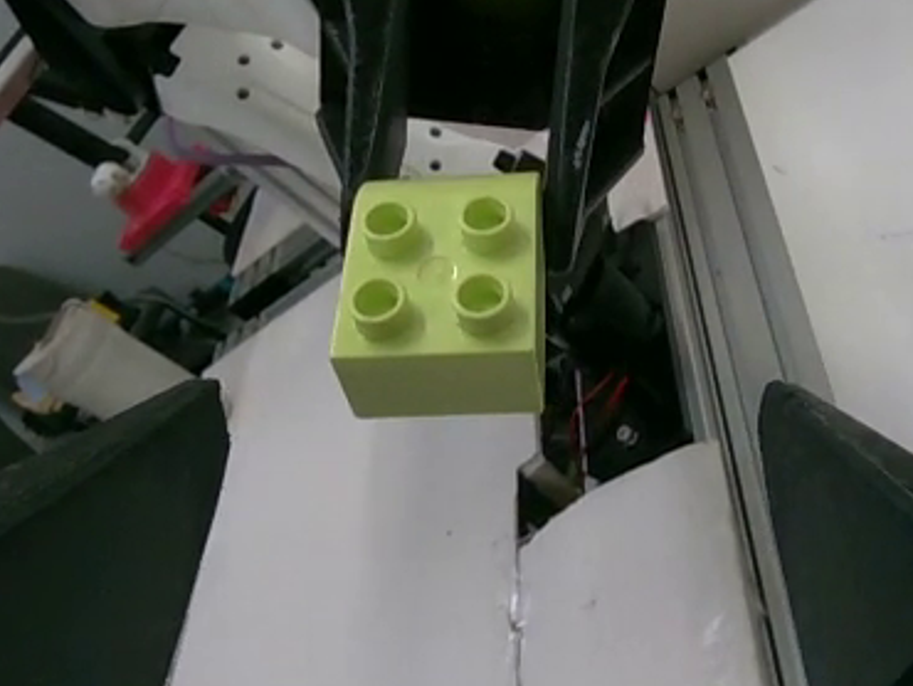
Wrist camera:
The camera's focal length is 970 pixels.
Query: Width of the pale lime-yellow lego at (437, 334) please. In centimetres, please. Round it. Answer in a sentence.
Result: Edge to edge, the pale lime-yellow lego at (437, 334) spans 3 cm.
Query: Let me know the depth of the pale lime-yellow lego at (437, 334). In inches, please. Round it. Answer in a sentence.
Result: The camera sees the pale lime-yellow lego at (437, 334) at a depth of 6 in.
